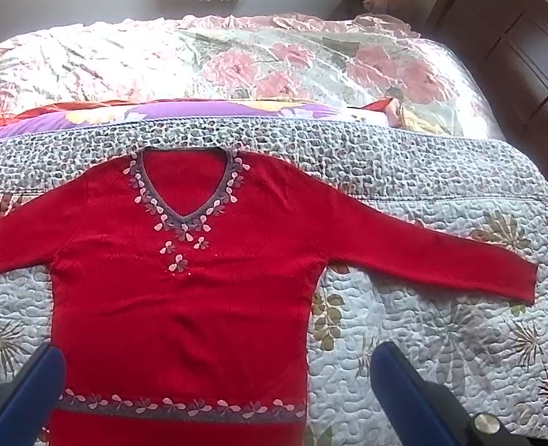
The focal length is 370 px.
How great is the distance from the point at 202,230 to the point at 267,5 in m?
1.890

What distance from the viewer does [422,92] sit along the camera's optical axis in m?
1.139

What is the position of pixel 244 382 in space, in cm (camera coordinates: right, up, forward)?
(-2.4, -14.6, 32.0)

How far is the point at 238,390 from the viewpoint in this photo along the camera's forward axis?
0.315 meters

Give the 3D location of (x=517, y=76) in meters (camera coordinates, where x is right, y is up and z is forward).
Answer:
(0.912, 0.541, 1.072)

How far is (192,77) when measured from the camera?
1.177 metres

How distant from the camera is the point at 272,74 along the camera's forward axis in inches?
47.32

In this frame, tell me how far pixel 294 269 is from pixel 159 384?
0.180m

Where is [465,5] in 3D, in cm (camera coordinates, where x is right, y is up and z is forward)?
(88.4, 96.0, 128.2)

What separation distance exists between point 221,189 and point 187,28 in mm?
1278

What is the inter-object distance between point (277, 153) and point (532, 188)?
43.6cm

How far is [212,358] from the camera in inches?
12.85

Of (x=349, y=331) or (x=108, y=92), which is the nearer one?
(x=349, y=331)

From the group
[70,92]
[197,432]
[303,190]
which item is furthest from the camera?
[70,92]

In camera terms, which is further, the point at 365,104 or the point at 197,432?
the point at 365,104

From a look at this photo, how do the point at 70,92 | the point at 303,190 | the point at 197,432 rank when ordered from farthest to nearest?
the point at 70,92 → the point at 303,190 → the point at 197,432

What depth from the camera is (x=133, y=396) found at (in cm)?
29.6

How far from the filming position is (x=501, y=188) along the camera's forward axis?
508mm

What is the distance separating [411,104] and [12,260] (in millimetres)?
1126

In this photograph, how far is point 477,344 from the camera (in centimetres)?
38.9

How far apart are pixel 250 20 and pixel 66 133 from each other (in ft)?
4.043

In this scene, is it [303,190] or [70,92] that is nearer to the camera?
[303,190]

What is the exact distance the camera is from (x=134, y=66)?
121.3cm
